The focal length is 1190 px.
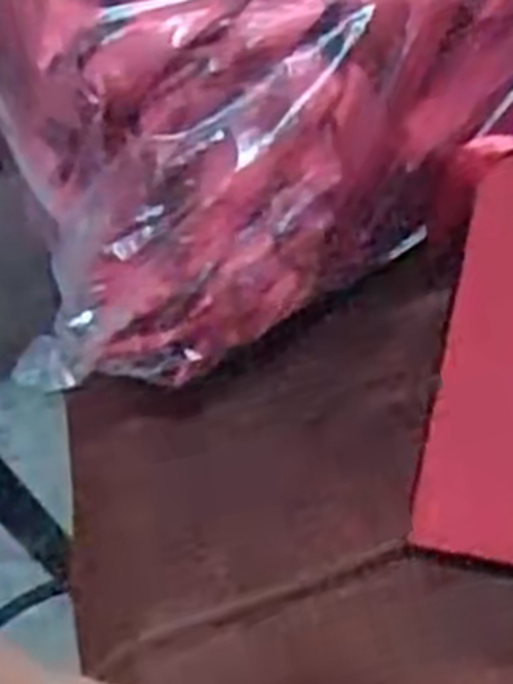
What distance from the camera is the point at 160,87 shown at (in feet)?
1.25

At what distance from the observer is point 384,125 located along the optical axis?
40.1cm

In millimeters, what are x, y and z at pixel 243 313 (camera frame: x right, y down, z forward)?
(-4, -10, 419)

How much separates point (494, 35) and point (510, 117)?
0.149ft

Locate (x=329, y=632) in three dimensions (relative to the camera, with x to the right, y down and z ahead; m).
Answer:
(0.025, 0.096, 0.409)

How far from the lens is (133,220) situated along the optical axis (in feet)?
1.24

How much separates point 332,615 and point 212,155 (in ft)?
0.52

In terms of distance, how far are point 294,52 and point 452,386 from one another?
19.1cm

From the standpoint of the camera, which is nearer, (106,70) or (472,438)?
(106,70)

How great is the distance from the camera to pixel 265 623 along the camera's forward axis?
16.12 inches

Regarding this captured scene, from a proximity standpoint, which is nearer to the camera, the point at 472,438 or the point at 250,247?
the point at 250,247

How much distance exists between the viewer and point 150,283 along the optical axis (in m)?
0.40

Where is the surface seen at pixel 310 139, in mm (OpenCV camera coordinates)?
(17, -66, 385)

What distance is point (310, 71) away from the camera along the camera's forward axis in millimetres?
374

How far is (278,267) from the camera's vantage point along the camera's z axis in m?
0.41

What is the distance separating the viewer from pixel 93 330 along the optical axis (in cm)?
39.4

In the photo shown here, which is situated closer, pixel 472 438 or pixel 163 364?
pixel 163 364

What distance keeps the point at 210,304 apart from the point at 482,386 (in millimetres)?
163

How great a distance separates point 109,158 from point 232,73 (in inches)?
2.05

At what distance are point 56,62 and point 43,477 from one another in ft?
2.54

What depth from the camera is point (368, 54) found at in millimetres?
380
